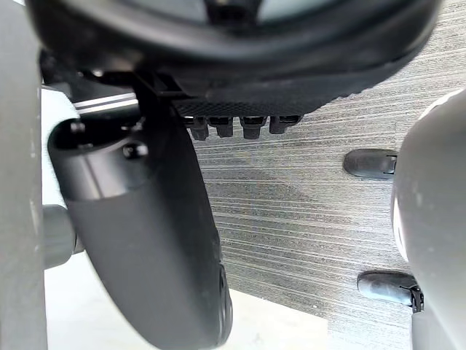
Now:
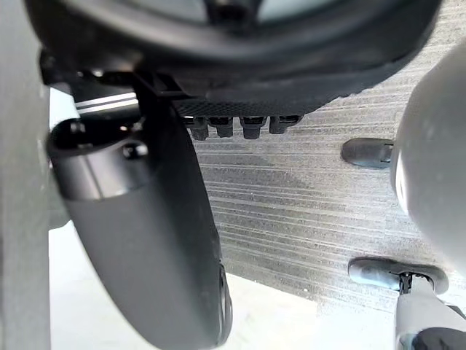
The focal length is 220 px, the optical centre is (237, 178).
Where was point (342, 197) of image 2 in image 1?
[347, 210]
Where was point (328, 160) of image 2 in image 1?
[330, 172]
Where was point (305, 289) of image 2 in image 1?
[314, 306]
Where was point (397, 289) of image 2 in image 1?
[409, 304]
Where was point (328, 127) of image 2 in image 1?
[329, 139]
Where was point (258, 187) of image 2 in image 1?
[262, 201]
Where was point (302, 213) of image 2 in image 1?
[307, 226]
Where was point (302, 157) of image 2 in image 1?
[304, 169]
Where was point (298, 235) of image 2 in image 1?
[305, 249]
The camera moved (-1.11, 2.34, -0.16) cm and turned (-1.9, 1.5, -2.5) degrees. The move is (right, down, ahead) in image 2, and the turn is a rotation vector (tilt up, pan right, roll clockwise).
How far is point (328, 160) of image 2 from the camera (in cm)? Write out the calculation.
In image 1: (330, 172)
Lens distortion: small
Without the rotation = (330, 172) rotated by (1.9, -1.5, 2.5) degrees = (324, 169)
Disparity in y = 169 − 160 = 9 px, too small to triangulate
Estimated depth ≈ 57.1 cm
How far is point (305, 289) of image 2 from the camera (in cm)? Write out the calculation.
In image 1: (314, 306)
Lens distortion: small
Without the rotation = (314, 306) rotated by (1.9, -1.5, 2.5) degrees = (301, 298)
Disparity in y = 298 − 289 = 9 px, too small to triangulate
Estimated depth ≈ 61.5 cm
